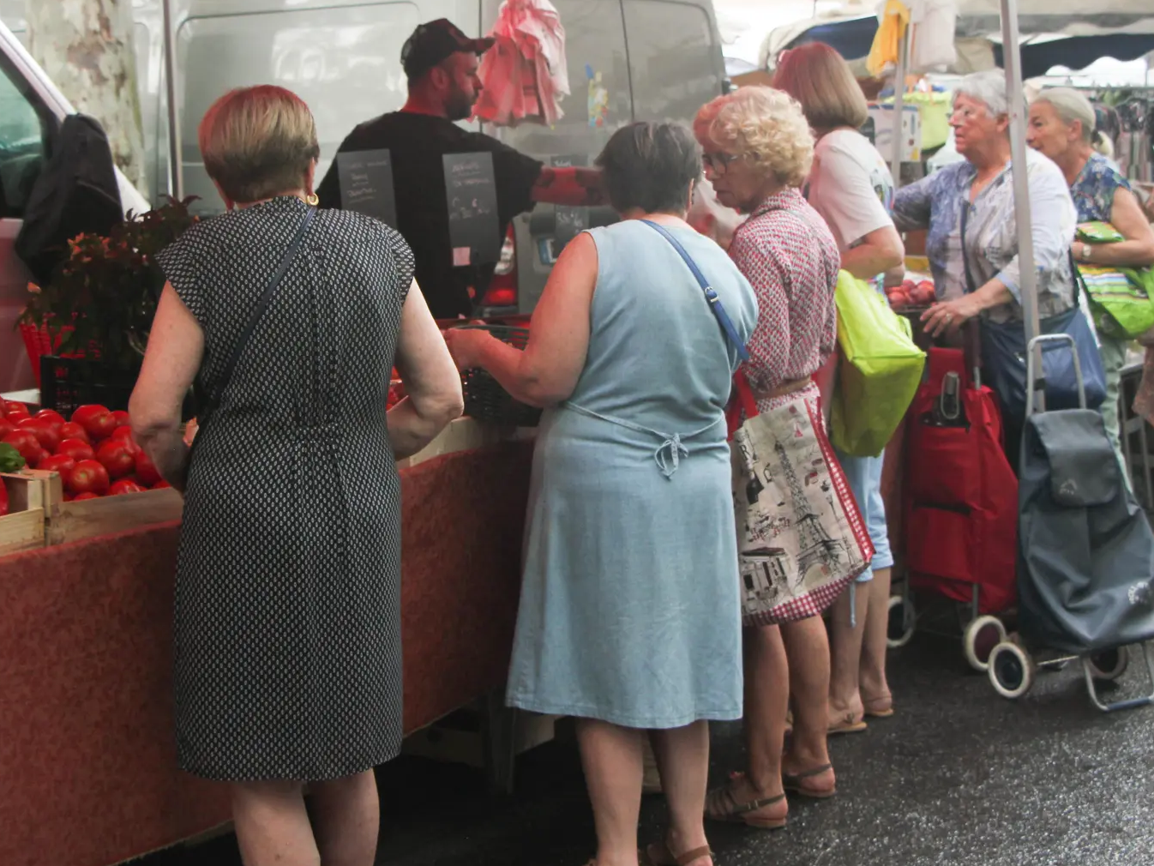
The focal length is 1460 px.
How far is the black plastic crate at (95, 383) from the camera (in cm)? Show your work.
Endpoints: (40, 374), (135, 382)
True size ≈ 25.5 cm
Size in the image = √((135 - 40)² + (382 - 374)²) = 95 px
Depth = focal length × true size / size in the image = 1460 × 25.5 / 95 = 391.9 cm
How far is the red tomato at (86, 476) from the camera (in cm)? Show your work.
Endpoints: (62, 478), (109, 478)
True size ≈ 10.0 cm
Size in the image = 109 - 62 = 47 px
Depth = focal length × true size / size in the image = 1460 × 10.0 / 47 = 310.6 cm
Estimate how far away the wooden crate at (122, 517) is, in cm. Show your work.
Endpoints: (45, 525), (182, 501)
True size ≈ 27.8 cm
Size in the image = √((182 - 45)² + (525 - 501)²) = 139 px
Depth = focal length × true size / size in the image = 1460 × 27.8 / 139 = 292.0 cm
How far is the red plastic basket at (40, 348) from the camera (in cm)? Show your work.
Endpoints: (19, 322), (39, 386)
True size ≈ 21.8 cm
Size in the image = √((39 - 19)² + (386 - 322)²) = 67 px
Depth = focal length × true size / size in the image = 1460 × 21.8 / 67 = 475.0 cm
